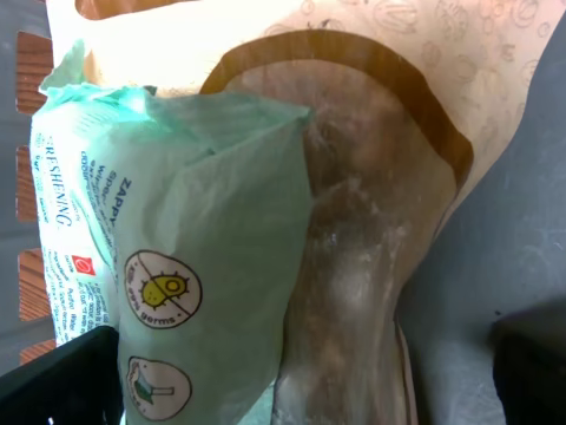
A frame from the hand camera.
camera to point (x=406, y=43) distance pls
Tell me briefly. -> Approximately 0.077 metres.
Camera-to-point (x=169, y=394) range? Tell me briefly. -> 0.077 metres, roughly.
how far point (x=35, y=265) from point (x=533, y=221)
Tell me briefly. -> Around 0.164 metres, point to point.
Compute the norm of the vector from point (x=543, y=224) to point (x=172, y=220). Tell me briefly. -> Around 0.083 metres.
